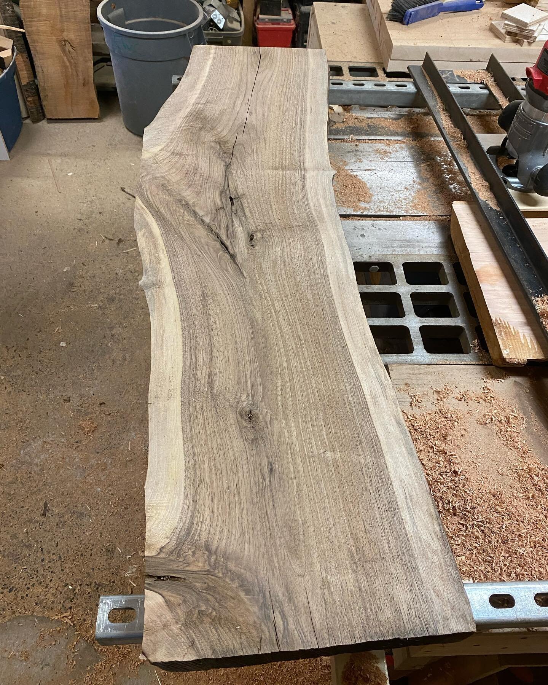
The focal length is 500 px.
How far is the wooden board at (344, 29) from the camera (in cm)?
192.8
